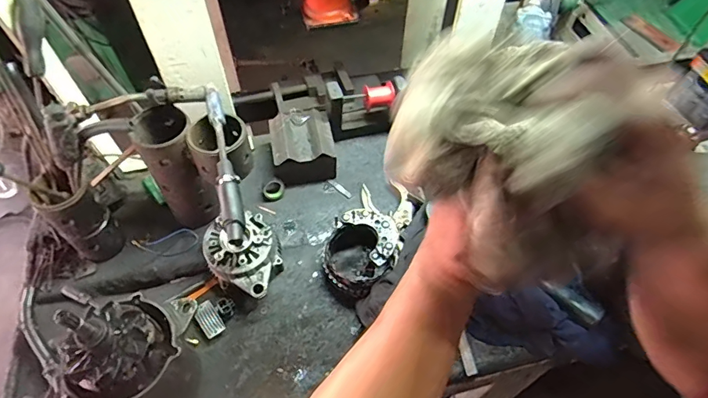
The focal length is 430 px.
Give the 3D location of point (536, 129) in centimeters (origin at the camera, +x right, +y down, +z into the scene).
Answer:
(10.0, -3.8, 23.8)

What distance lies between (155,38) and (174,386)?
0.643 metres

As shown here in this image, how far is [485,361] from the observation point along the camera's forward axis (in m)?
0.692

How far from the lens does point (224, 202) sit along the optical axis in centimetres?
58.3

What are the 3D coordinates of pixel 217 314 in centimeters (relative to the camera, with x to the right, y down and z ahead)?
(-22.9, 19.3, 72.8)

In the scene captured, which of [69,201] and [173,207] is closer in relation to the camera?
[69,201]

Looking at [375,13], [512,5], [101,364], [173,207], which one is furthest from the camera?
[375,13]

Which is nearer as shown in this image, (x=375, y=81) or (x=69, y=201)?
(x=69, y=201)

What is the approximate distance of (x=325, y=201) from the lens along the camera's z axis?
2.862ft

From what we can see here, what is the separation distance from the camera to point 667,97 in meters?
1.010

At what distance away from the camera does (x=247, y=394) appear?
682 mm

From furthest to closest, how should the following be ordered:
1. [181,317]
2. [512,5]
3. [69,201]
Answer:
[512,5], [69,201], [181,317]

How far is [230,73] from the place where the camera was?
4.158 feet

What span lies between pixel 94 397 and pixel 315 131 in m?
0.555

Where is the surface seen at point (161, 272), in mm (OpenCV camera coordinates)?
(-349, 134, 784)

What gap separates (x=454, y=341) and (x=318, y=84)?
0.968 metres

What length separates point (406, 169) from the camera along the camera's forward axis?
254 millimetres

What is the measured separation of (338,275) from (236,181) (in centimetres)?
23.4

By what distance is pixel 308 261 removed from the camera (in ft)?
2.639

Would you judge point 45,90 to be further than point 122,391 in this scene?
Yes

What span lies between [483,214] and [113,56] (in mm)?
2147

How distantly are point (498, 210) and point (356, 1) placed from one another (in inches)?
38.58

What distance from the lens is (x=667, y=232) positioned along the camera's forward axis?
0.270 metres
